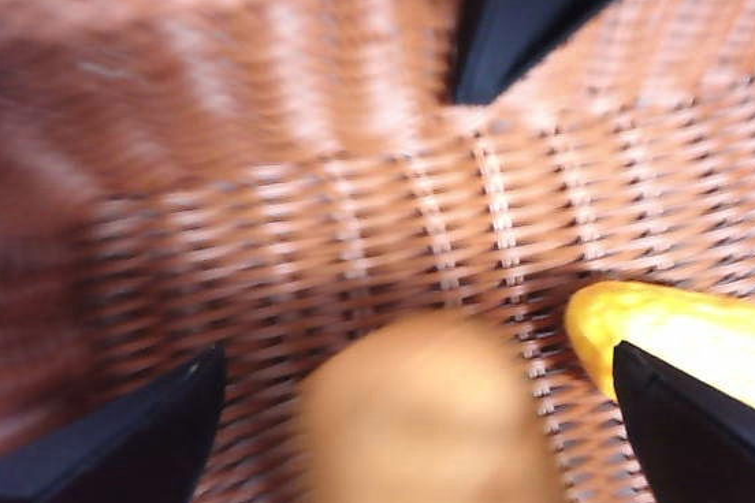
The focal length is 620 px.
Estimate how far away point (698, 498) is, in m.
0.102
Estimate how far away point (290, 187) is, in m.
0.190
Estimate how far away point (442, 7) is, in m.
0.148
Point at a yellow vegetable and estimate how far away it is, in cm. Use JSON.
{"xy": [713, 347], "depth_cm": 16.4}
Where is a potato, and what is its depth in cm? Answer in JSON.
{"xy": [432, 458], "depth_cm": 13.4}
